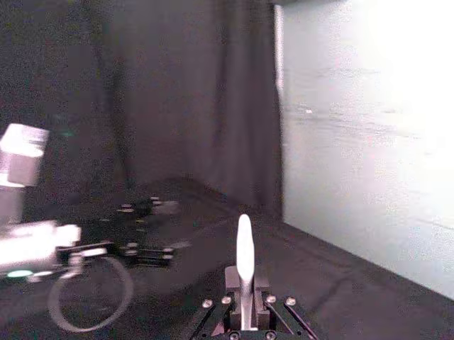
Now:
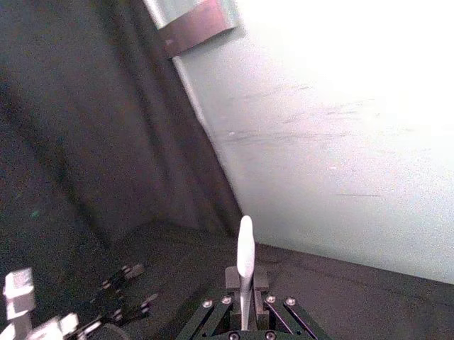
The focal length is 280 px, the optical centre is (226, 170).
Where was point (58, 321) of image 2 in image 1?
[55, 227]
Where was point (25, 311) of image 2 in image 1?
[20, 185]
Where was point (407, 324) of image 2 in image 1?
out of view
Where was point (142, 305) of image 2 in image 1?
[166, 250]
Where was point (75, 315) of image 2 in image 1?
[78, 229]
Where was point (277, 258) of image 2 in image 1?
[341, 261]
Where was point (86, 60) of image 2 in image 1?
out of view
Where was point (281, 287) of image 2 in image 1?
[346, 298]
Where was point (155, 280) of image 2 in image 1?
[176, 236]
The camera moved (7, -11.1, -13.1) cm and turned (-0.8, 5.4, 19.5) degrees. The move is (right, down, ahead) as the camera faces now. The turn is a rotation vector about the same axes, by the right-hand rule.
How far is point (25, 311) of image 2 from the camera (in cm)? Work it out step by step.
Same point in image 1: (20, 185)
Lens distortion: small
Without the rotation = (20, 185) rotated by (0.8, -5.4, -19.5) degrees = (-5, 260)
Parallax in y = 260 − 311 = -51 px
Pixels from centre = 260 − 170 = 90 px
Depth = (focal length × move down − pixels from centre × move ahead) ÷ parallax = (280 × (-11.1) − 90 × (-13.1)) ÷ (-51) = (-3108 − (-1179)) ÷ (-51) = -1929 ÷ (-51) = 37.8 cm
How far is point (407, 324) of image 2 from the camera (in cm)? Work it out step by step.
Same point in image 1: out of view, so can't triangulate
Depth by eye ≈ 38.9 cm
